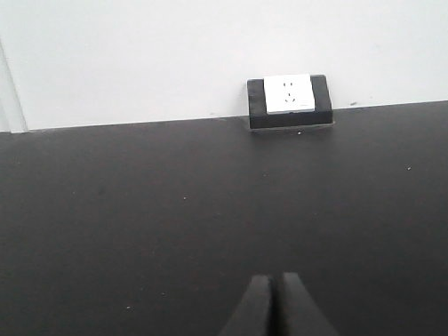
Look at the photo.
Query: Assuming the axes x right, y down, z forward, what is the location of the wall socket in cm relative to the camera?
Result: 3.2, -18.2, 77.6
